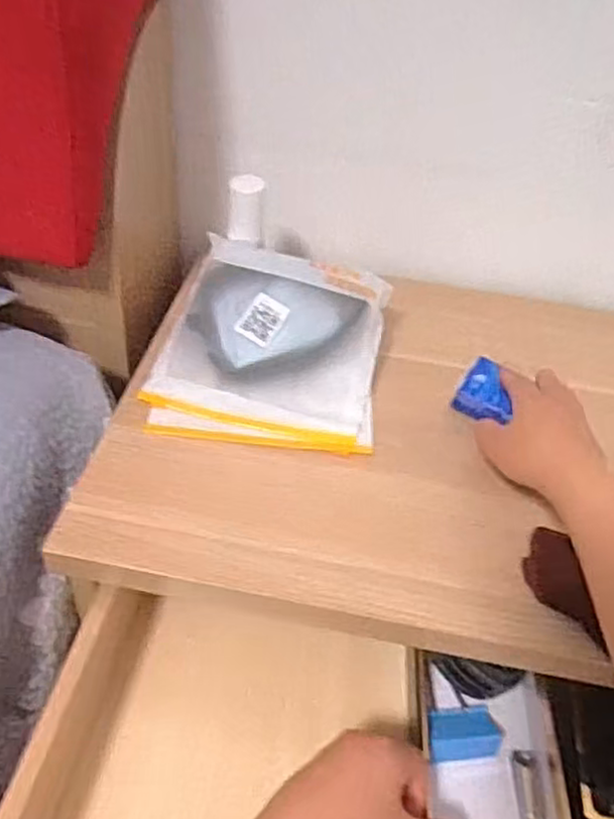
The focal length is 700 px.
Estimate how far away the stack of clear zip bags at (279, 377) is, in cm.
59.1
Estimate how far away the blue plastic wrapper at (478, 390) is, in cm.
57.8
